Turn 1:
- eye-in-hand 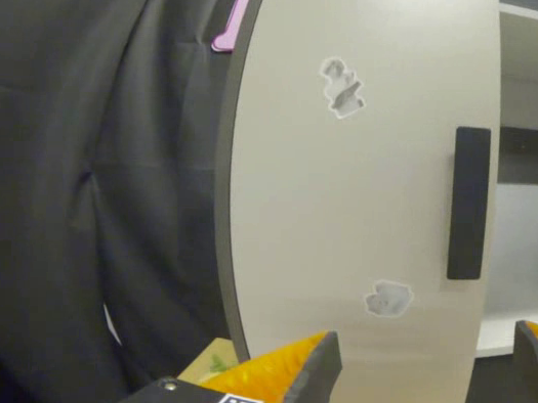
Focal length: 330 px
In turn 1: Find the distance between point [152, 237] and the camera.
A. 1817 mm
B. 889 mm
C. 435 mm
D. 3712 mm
B
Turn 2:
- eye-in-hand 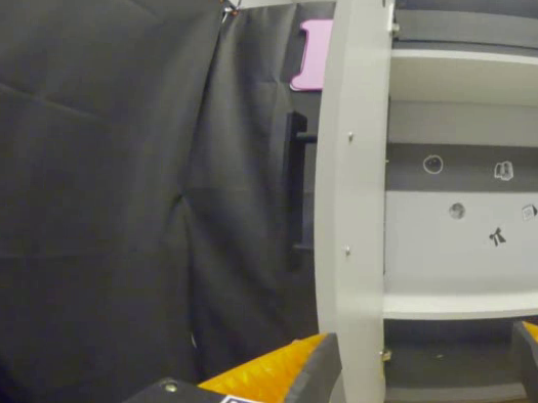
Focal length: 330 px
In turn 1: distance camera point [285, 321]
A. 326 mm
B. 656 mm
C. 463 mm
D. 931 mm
A
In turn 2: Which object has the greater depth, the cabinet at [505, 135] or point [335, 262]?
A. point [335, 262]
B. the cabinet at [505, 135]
B
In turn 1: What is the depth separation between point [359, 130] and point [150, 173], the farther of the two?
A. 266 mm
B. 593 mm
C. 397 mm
B
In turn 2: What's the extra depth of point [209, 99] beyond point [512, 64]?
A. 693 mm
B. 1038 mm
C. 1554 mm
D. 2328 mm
A
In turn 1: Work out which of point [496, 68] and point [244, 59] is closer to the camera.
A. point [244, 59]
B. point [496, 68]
B
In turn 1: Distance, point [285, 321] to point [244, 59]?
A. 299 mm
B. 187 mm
A
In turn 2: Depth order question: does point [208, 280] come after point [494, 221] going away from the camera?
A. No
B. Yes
B
